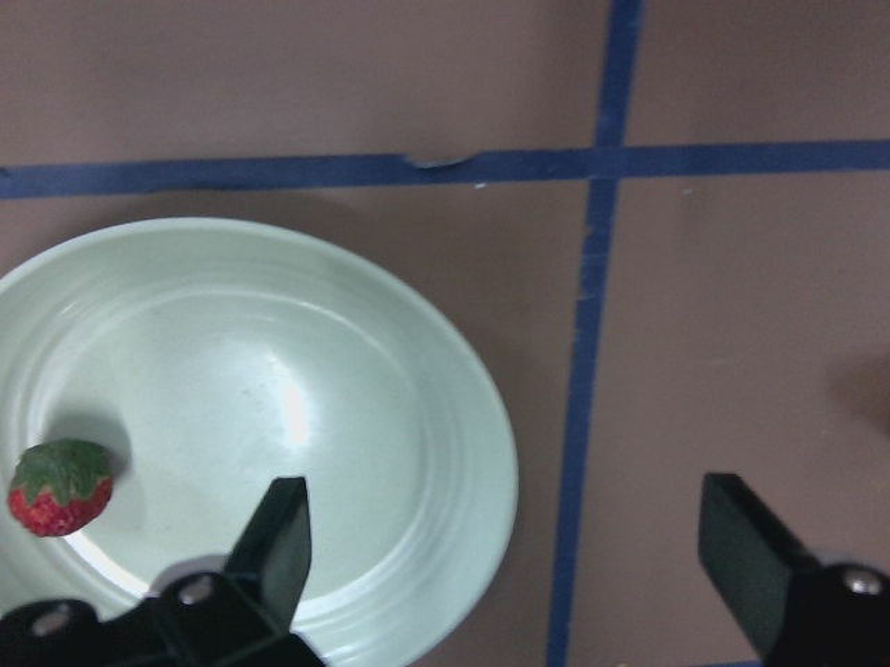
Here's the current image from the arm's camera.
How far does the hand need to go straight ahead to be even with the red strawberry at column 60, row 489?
I'd say 44 millimetres.
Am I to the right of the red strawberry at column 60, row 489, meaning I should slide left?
Yes.
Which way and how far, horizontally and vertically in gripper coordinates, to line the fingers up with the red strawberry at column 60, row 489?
Shift 141 millimetres left and 23 millimetres down.
